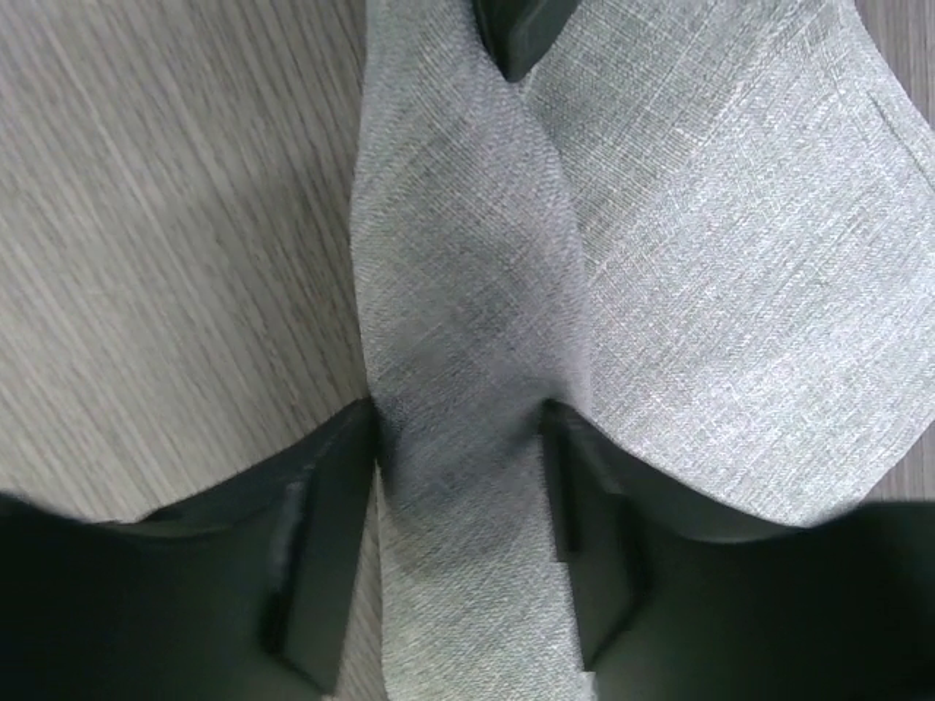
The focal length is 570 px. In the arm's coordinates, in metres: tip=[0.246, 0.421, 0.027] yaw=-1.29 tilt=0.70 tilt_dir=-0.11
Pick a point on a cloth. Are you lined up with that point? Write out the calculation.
Cloth: pixel (669, 234)
Spot straight below the gripper: (459, 418)
Offset right in the picture ~ 0.064 m
Offset up in the picture ~ 0.047 m
Picture right, in the arm's axes = (cos(yaw), sin(yaw)) = (cos(-1.29), sin(-1.29)) = (0.277, -0.961)
Picture up, in the arm's axes = (-sin(yaw), cos(yaw)) = (0.961, 0.277)
Move = offset right * picture right + offset up * picture up = 0.064 * (0.277, -0.961) + 0.047 * (0.961, 0.277) = (0.063, -0.048) m
Goal = tip + move = (0.246, 0.421) + (0.063, -0.048) = (0.309, 0.373) m
Distance to move = sqrt(0.063**2 + (-0.048)**2) = 0.079 m
Lined up (within 0.02 m)? 0.079 >= 0.02, so no
